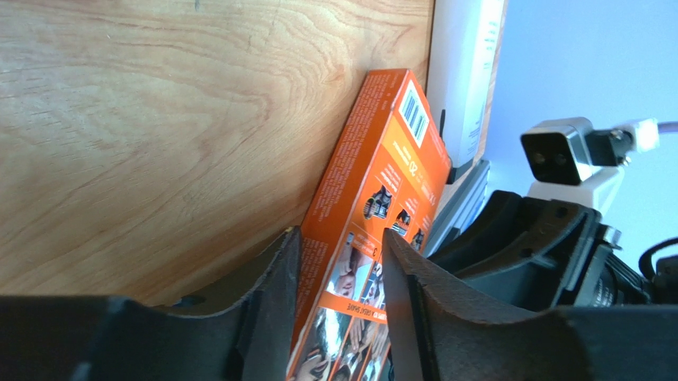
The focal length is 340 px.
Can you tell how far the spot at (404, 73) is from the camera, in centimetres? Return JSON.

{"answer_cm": 16.4}

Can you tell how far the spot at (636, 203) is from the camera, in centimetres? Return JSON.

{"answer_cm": 49.6}

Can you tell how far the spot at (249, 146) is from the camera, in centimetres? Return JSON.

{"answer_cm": 11.9}

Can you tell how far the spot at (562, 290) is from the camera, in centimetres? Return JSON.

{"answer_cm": 20.0}

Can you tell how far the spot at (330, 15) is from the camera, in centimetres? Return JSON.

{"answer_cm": 14.1}

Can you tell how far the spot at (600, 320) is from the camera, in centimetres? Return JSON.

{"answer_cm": 3.2}

